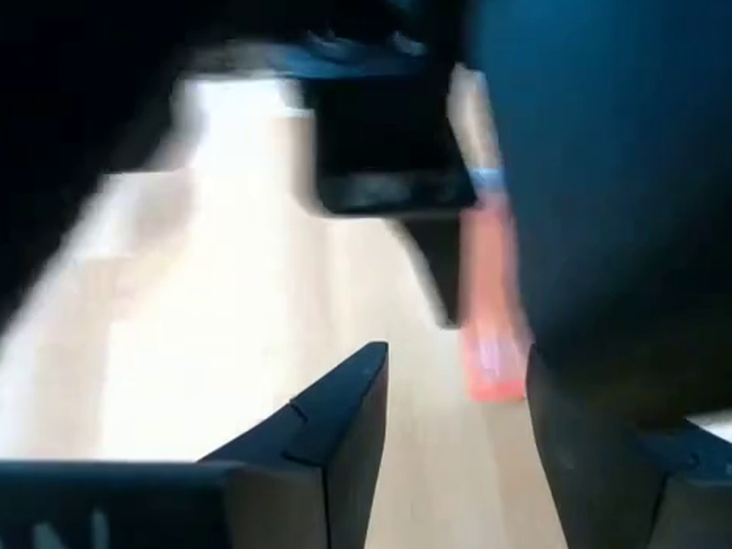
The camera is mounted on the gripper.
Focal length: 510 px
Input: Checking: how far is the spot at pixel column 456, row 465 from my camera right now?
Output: About 0.317 metres.
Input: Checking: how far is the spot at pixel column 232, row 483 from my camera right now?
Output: About 0.037 metres.
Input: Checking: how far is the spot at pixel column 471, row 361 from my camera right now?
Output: About 0.143 metres.
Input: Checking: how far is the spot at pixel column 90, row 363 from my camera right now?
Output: About 0.332 metres.
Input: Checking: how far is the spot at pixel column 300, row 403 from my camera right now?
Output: About 0.077 metres.
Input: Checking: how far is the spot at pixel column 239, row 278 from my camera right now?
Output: About 0.364 metres.
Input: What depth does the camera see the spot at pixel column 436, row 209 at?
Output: About 0.093 metres.
